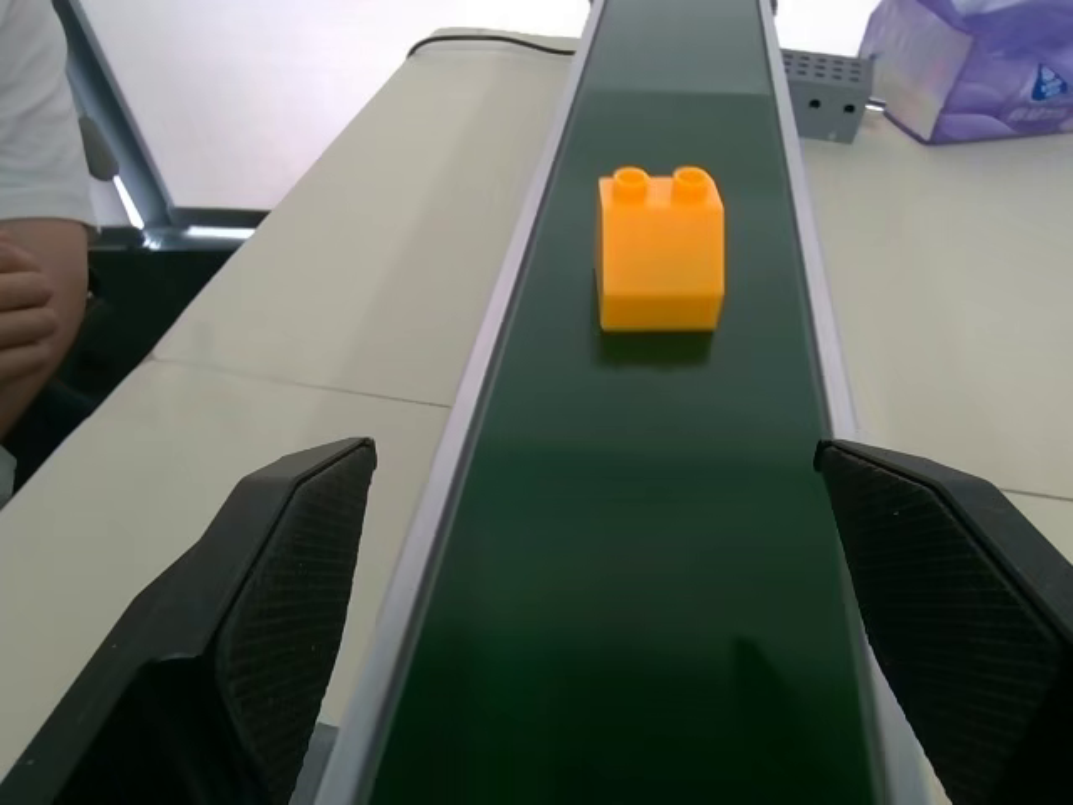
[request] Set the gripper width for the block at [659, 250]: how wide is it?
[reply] 3.0 centimetres.
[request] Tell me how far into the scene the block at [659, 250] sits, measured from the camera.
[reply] 16.2 centimetres.
